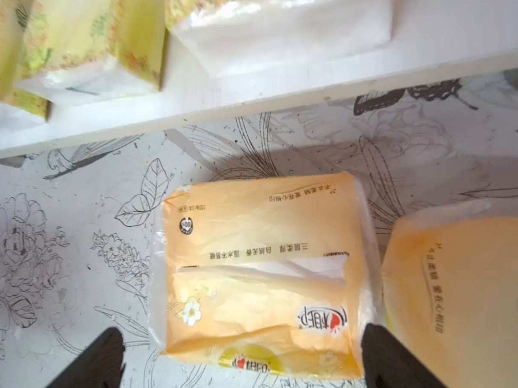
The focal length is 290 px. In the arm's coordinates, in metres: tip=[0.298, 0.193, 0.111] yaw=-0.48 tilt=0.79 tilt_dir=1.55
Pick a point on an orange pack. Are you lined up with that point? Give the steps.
Orange pack: pixel (261, 265)
Where the gripper would land, going straight down: (298, 307)
Gap right in the image ≈ -0.021 m
Gap up in the image ≈ 0.021 m
Image right, in the arm's axes = (cos(yaw), sin(yaw)) = (cos(-0.48), sin(-0.48)) = (0.887, -0.462)
Image up, in the arm's axes = (-sin(yaw), cos(yaw)) = (0.462, 0.887)
Move = gap right · image right + gap up · image up = -0.021 · (0.887, -0.462) + 0.021 · (0.462, 0.887) = (-0.009, 0.028) m
Goal = tip + move = (0.298, 0.193) + (-0.009, 0.028) = (0.289, 0.221) m
Length of the move = √((-0.009)² + 0.028²) = 0.029 m
Lined up (within 0.02 m)? 0.029 ≥ 0.02, so no
